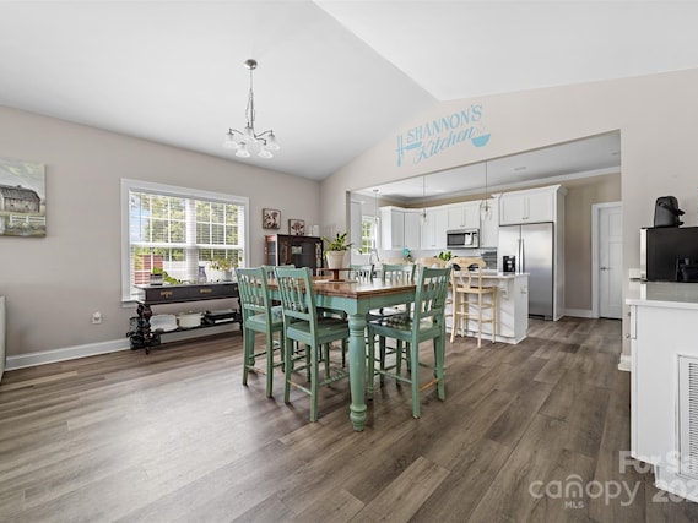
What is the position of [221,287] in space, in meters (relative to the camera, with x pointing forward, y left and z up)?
(4.17, 1.68, -0.34)

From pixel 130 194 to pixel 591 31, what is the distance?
4.88m

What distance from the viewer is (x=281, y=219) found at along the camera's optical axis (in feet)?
17.6

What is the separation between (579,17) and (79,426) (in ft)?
14.5

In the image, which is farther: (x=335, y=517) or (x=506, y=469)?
(x=506, y=469)

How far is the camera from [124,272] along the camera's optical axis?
3832 millimetres

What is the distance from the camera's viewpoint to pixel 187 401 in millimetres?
2393

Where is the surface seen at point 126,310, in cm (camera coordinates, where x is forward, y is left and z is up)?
(387, 270, -60)

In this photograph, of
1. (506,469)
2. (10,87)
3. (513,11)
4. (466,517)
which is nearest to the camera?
(466,517)

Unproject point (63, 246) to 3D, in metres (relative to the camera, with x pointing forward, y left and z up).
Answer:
(3.43, 3.08, 0.16)

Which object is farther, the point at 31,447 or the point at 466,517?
the point at 31,447

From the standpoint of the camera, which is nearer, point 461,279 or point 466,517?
point 466,517

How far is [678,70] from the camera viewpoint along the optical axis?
2.63 metres

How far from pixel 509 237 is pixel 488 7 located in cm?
434

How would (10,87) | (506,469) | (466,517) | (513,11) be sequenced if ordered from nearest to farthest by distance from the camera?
(466,517) < (506,469) < (513,11) < (10,87)

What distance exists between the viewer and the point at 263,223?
16.8ft

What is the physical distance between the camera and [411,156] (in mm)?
4425

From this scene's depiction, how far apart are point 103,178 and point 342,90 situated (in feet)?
9.66

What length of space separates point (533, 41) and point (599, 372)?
117 inches

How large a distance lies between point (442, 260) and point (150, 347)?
12.5ft

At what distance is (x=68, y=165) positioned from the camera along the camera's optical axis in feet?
11.4

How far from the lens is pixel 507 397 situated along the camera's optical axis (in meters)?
2.39

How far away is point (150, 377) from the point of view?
114 inches
